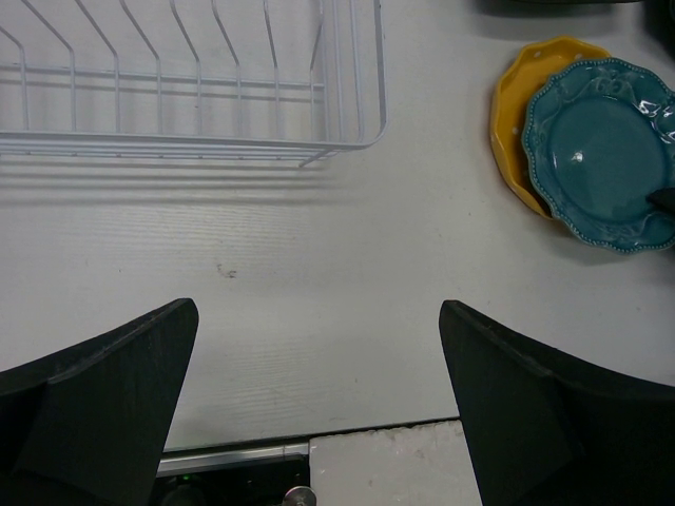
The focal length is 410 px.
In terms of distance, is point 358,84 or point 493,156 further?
point 493,156

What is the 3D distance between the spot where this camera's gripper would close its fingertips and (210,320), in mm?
212

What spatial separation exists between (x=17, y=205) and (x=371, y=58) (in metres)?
0.32

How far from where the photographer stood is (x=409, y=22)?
1.281 feet

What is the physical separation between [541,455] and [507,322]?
0.35m

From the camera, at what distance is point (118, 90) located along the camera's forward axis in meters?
0.32

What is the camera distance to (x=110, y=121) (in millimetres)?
323

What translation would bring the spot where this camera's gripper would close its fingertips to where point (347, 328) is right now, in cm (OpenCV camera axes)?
(1.8, 4.4, 21.5)

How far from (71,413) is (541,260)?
16.87 inches

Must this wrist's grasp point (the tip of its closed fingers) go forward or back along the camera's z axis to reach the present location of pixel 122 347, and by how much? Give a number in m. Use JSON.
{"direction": "back", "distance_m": 0.051}

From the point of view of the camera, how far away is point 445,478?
38.1 cm

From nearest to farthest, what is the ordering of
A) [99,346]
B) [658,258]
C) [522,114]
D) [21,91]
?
1. [99,346]
2. [21,91]
3. [522,114]
4. [658,258]

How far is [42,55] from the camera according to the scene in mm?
312

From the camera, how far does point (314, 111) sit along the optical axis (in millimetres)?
364

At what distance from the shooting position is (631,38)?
45.7 centimetres

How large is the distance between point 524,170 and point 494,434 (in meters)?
0.36

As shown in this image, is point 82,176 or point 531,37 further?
point 531,37

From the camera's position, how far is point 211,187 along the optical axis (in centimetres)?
34.1

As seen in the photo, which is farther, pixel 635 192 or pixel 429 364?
pixel 635 192

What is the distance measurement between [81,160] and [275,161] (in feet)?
0.49

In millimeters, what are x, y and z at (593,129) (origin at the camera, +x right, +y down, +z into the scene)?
(265, -133, 416)

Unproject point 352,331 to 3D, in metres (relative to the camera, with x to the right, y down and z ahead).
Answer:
(0.017, 0.064, 0.365)

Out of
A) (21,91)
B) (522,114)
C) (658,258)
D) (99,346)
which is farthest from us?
(658,258)

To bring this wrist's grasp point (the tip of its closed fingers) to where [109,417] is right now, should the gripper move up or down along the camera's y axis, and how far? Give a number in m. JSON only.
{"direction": "down", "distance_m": 0.019}

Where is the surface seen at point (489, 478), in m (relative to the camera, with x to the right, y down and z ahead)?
(0.040, 0.055, 0.103)

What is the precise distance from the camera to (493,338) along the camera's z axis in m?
0.10

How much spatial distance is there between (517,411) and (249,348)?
11.06 inches
